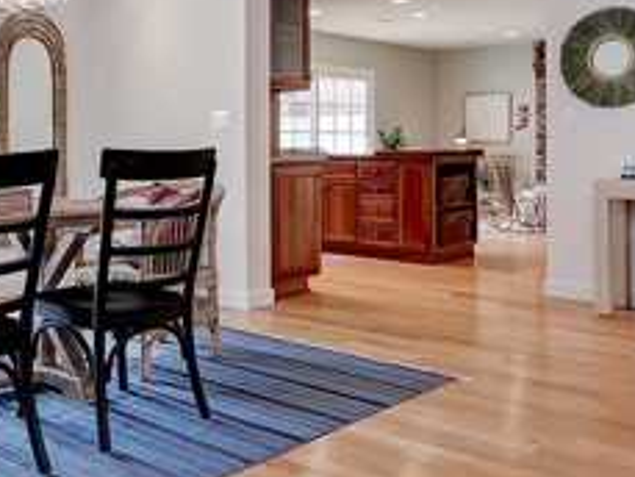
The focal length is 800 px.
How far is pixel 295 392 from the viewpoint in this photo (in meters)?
3.50

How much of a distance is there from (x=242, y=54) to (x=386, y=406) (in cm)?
256

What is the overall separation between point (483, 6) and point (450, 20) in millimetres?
1034

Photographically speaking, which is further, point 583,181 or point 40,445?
point 583,181

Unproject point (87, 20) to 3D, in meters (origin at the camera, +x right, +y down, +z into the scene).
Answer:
(-1.74, -1.65, 5.73)

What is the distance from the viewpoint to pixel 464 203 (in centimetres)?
784

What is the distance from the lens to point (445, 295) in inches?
231

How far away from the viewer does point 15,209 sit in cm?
259

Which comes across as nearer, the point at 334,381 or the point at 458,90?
the point at 334,381

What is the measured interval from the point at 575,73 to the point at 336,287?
2234mm

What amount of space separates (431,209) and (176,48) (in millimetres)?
2957

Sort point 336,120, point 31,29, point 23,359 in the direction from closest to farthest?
point 23,359 → point 31,29 → point 336,120

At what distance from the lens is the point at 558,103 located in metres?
5.61

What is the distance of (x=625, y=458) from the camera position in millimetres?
2911

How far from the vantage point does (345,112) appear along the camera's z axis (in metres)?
11.4

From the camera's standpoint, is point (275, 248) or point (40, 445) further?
point (275, 248)

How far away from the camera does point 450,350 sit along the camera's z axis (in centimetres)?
429

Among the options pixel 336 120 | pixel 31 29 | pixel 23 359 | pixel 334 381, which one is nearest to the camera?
pixel 23 359

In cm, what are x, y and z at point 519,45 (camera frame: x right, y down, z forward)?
(298, -294, 1219)

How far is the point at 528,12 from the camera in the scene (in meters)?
9.23

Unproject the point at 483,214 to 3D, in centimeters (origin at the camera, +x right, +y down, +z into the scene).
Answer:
(218, -37, 1119)

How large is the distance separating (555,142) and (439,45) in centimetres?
713

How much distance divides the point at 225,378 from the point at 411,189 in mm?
4082
